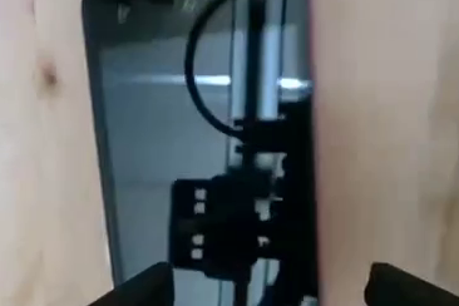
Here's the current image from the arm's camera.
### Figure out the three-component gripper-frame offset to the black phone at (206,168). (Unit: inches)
Looks like 0.9 in to the left, 0.9 in up and 1.4 in forward.

